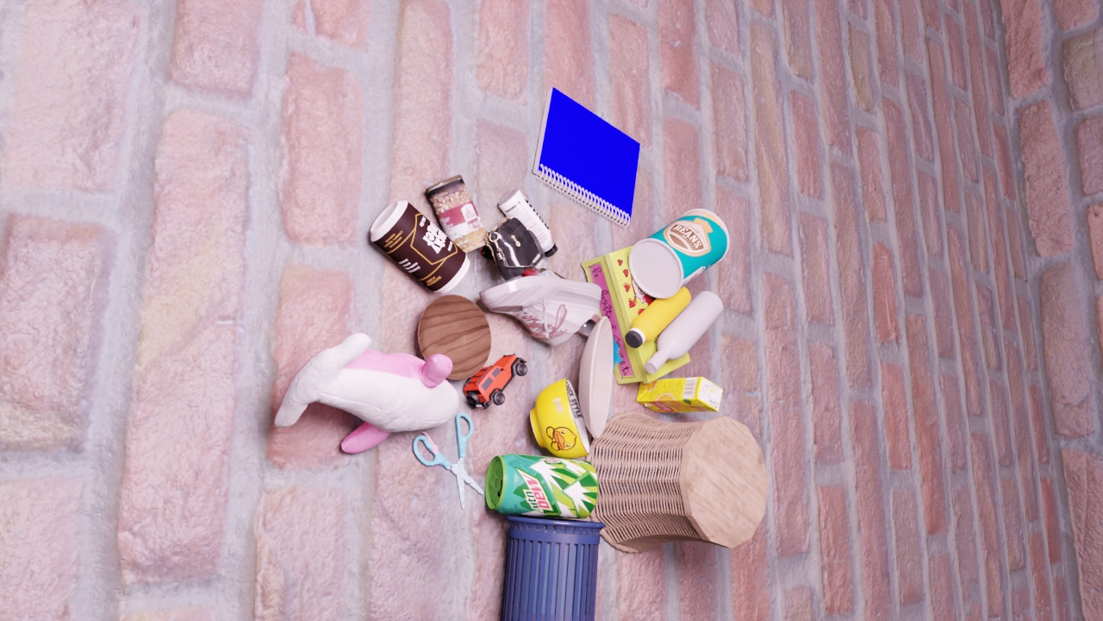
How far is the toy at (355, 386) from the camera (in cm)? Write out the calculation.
Endpoints: (281, 401), (459, 401)
Physical size ≈ 22.0 cm
Apparent size = 459 - 281 = 178 px
Focal length ≈ 790 px
Depth = focal length × physical size / apparent size = 790 × 22.0 / 178 = 97.6 cm
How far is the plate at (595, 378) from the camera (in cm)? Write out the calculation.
Endpoints: (604, 316), (594, 438)
Physical size ≈ 18.9 cm
Apparent size = √((604 - 594)² + (438 - 316)²) = 122 px
Depth = focal length × physical size / apparent size = 790 × 18.9 / 122 = 122.4 cm
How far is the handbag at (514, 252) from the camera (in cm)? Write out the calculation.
Endpoints: (497, 225), (535, 270)
Physical size ≈ 8.5 cm
Apparent size = √((535 - 497)² + (270 - 225)²) = 59 px
Depth = focal length × physical size / apparent size = 790 × 8.5 / 59 = 113.8 cm
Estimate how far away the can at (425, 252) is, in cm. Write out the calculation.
Endpoints: (379, 214), (459, 283)
Physical size ≈ 14.3 cm
Apparent size = √((459 - 379)² + (283 - 214)²) = 106 px
Depth = focal length × physical size / apparent size = 790 × 14.3 / 106 = 106.6 cm
